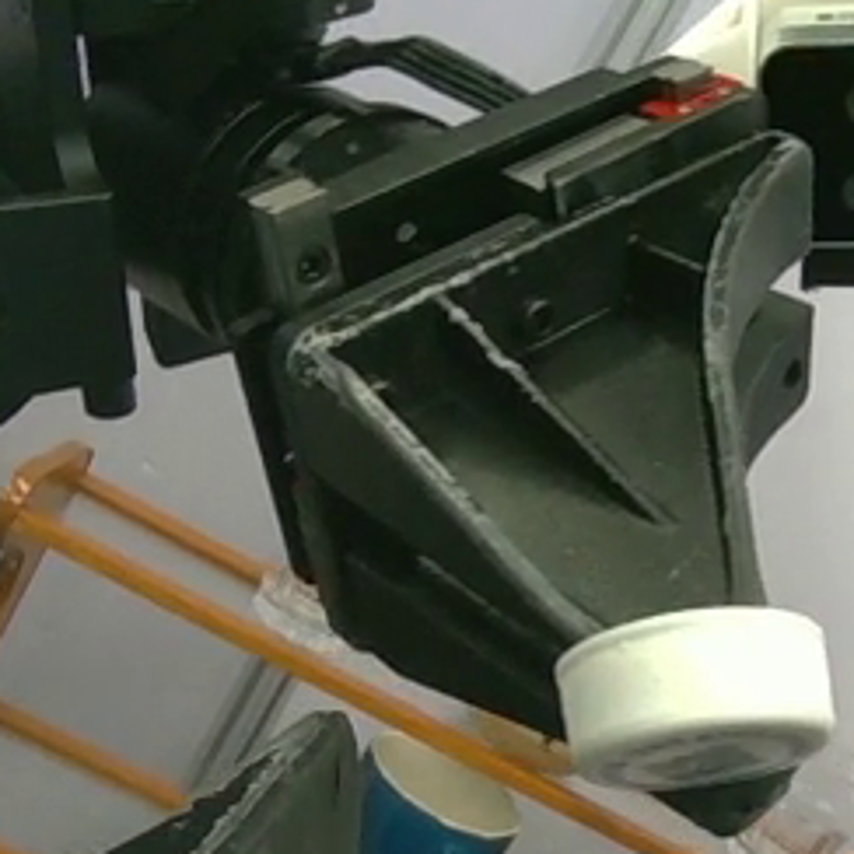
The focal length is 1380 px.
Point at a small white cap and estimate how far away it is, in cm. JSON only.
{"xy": [705, 698], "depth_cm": 14.3}
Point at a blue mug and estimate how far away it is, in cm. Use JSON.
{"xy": [439, 824], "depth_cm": 62.6}
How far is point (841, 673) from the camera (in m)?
0.835
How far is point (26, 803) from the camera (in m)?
0.749
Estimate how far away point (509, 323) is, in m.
0.201
